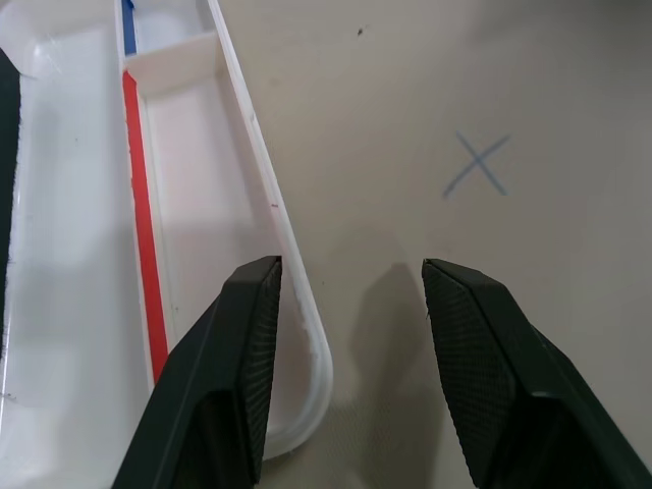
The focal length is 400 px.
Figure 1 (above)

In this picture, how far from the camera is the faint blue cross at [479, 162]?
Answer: Approximately 0.124m
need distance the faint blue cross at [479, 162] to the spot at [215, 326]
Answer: Approximately 0.095m
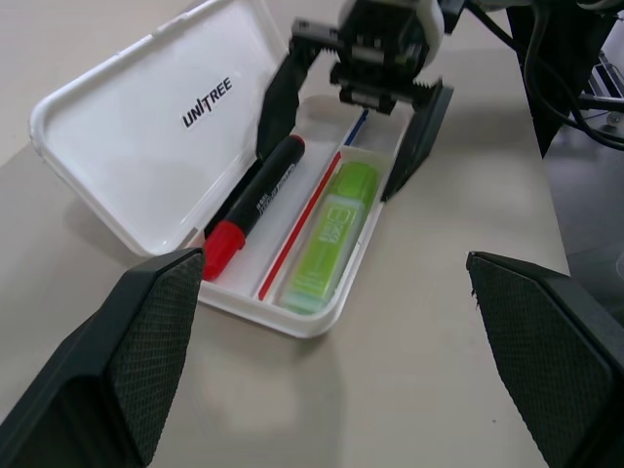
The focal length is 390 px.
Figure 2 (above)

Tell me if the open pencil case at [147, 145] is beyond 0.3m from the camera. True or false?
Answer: False
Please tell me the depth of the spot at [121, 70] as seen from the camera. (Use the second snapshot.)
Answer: Approximately 0.186m
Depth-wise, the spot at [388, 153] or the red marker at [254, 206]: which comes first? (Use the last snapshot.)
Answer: The red marker at [254, 206]
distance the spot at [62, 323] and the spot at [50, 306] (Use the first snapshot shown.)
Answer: Approximately 0.008m
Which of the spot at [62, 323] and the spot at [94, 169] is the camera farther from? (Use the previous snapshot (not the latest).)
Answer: The spot at [94, 169]
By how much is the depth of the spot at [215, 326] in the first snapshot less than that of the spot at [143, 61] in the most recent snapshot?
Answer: 0.130m
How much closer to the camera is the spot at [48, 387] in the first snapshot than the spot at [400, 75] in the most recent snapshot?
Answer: 0.105m
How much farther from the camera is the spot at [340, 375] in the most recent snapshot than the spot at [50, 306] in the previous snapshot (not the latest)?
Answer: 0.049m
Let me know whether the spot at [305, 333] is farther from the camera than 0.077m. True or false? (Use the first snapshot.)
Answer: True
